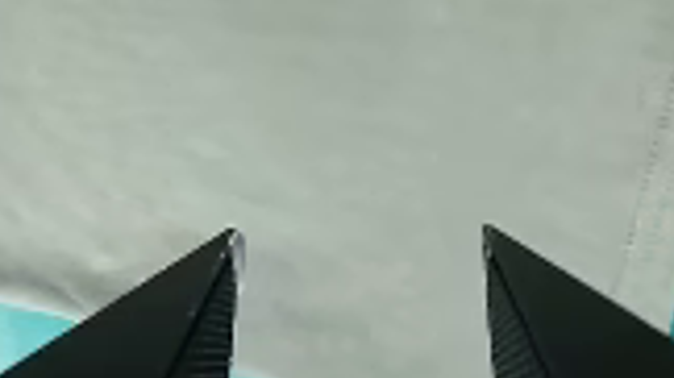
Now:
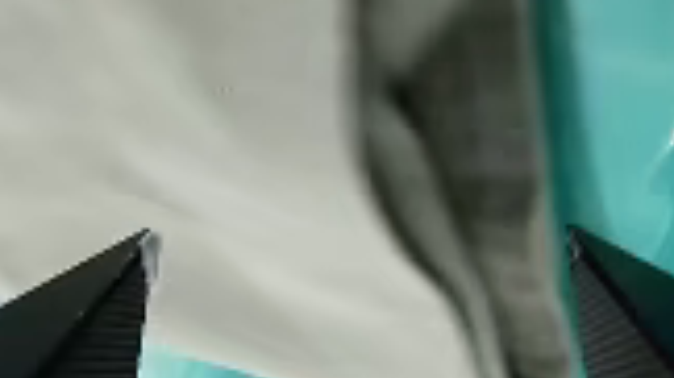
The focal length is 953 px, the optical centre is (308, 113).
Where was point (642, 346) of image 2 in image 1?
on the gripper
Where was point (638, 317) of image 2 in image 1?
on the gripper
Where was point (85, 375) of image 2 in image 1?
on the gripper
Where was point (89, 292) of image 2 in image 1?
on the gripper
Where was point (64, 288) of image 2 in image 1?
on the gripper
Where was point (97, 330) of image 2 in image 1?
on the gripper
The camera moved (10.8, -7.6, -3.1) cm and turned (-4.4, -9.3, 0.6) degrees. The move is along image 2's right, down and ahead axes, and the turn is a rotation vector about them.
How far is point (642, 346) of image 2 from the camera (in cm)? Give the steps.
Match in image 1: it moves with the camera, so can't triangulate
Depth ≈ 14.3 cm
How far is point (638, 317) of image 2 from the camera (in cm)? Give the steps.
Match in image 1: it moves with the camera, so can't triangulate
Depth ≈ 14.4 cm
